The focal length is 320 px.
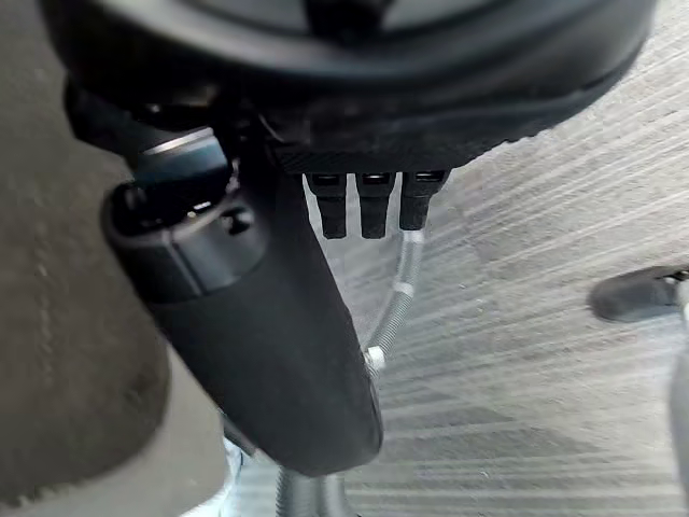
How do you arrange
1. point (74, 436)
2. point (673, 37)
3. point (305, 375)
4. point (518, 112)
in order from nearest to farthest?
1. point (518, 112)
2. point (305, 375)
3. point (74, 436)
4. point (673, 37)

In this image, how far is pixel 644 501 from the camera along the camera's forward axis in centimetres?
49.1

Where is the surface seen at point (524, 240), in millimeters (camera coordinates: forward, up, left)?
(598, 40, -323)

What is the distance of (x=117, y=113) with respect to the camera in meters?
0.050

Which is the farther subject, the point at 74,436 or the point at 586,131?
the point at 586,131

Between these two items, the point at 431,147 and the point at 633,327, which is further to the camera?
the point at 633,327

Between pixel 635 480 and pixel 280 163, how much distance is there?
731 millimetres

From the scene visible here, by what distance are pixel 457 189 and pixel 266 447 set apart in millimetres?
670

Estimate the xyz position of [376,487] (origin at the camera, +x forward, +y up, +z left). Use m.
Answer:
(0.762, -0.526, -0.064)

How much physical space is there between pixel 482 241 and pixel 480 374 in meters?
0.260

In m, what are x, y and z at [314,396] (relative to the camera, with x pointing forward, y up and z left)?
(0.078, -0.032, 0.008)

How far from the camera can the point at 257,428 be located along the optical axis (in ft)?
0.251

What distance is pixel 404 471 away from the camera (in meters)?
0.723

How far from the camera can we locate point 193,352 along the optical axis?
0.062 meters

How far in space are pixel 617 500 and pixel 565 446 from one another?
10.1 cm

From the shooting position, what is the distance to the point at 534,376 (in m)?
0.585

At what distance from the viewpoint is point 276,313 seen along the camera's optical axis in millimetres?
64

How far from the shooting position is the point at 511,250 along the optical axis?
0.612m

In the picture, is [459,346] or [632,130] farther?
[459,346]

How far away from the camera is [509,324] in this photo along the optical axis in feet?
2.002

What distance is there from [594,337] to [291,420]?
2.055ft

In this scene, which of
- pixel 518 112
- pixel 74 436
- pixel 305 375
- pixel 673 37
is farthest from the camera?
pixel 673 37

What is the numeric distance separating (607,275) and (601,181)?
0.154 m
